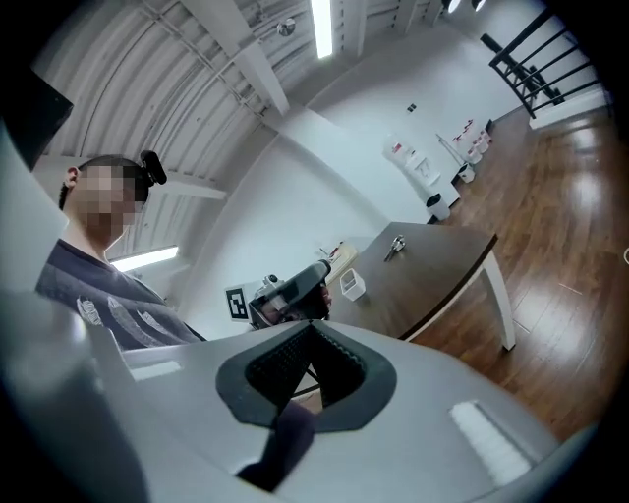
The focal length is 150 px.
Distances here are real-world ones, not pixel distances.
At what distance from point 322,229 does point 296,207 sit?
0.513 metres

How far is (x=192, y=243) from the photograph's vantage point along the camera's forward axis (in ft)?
8.068

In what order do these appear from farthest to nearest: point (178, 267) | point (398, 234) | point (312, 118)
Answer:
point (178, 267), point (312, 118), point (398, 234)

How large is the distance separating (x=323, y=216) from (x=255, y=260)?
133.6 centimetres

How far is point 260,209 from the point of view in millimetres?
2245

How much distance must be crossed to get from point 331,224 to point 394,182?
3.441 feet

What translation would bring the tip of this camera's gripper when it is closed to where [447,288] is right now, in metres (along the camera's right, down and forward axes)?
(0.355, 0.047, 0.191)

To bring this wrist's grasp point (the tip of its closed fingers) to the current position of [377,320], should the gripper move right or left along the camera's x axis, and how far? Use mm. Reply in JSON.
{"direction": "right", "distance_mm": 225}

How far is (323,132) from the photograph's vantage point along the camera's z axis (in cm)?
171.1

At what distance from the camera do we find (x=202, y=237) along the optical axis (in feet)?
7.900

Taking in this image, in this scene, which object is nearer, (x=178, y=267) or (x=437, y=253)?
(x=437, y=253)

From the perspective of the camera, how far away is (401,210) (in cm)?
177.5

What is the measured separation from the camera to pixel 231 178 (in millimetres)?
2137

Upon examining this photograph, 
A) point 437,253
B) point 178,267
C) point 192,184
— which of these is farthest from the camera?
point 178,267

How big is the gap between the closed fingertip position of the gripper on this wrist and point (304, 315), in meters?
0.144

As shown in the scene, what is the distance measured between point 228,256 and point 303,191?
171.5 centimetres

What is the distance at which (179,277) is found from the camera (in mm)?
2717

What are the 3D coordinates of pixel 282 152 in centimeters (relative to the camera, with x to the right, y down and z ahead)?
(-44.3, -147.6, 202.9)

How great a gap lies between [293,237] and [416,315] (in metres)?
2.048

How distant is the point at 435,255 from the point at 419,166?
1.865m

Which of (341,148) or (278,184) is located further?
(278,184)

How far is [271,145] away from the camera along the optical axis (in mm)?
2013

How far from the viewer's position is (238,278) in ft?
8.234

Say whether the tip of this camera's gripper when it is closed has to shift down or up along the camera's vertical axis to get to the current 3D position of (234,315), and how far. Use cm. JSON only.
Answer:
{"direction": "down", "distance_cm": 6.5}

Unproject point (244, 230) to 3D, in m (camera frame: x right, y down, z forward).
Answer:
(-1.113, -0.313, 2.337)

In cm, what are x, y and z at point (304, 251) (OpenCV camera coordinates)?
(-11.4, 4.2, 228.7)

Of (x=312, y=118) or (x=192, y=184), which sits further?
(x=312, y=118)
